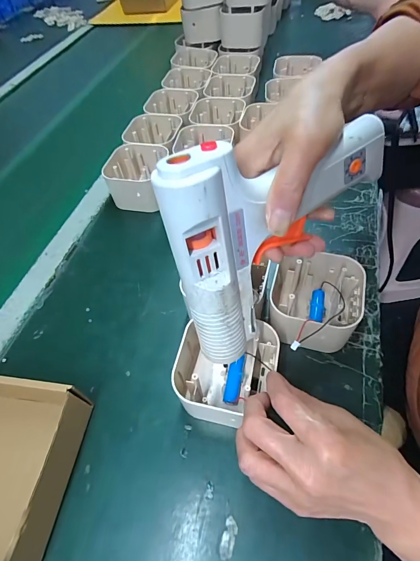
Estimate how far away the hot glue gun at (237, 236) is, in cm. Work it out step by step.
Opposite edges: (155, 199), (385, 134)
Physical size ~ 18.0 cm
Size in the image = sqrt((385 - 155)**2 + (199 - 134)**2) = 239 px
Focal length ~ 320 px
Depth = focal length * physical size / size in the image = 320 * 18.0 / 239 = 24.1 cm
